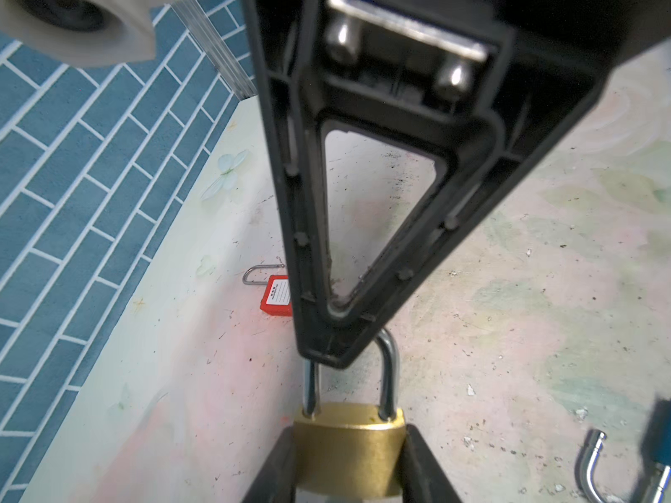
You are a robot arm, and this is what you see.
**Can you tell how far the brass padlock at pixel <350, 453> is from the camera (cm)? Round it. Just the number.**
8

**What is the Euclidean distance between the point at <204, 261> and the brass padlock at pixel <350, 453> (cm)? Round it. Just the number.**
40

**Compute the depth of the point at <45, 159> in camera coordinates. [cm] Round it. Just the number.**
43

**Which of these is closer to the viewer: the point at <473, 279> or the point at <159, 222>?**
point at <473, 279>

